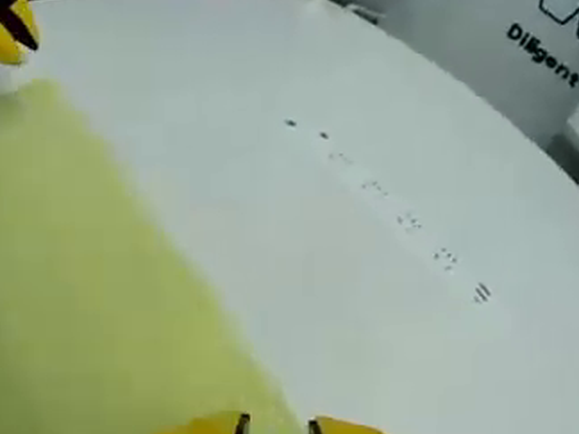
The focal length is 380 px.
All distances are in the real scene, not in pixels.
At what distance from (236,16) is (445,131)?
1.230ft

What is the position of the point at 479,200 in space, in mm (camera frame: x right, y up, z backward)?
(216, 21, -391)

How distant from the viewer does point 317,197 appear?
0.957 feet

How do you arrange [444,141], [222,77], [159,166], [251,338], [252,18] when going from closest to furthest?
[251,338] → [159,166] → [222,77] → [444,141] → [252,18]

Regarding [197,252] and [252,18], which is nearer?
[197,252]

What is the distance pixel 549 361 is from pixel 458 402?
13.1 centimetres

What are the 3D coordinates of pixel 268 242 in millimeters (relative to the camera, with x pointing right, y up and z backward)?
(-13, -16, -244)

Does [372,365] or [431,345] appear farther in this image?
[431,345]

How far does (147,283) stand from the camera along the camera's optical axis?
189mm

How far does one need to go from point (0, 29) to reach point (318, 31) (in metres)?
0.547

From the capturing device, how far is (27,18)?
8.76 inches

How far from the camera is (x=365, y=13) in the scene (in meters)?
1.729

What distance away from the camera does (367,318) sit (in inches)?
8.94

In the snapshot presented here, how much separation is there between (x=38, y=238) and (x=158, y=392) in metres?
0.113

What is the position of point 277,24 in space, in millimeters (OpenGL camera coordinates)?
(-16, 334, -594)

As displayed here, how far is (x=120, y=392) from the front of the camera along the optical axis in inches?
5.73

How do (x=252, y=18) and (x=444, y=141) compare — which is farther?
(x=252, y=18)

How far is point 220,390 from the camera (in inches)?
6.46

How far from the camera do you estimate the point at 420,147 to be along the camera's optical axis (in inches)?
16.71

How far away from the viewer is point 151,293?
7.30 inches

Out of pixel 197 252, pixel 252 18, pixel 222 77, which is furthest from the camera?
pixel 252 18

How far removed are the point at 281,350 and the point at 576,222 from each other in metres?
0.569

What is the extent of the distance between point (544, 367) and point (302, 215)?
9.59 inches
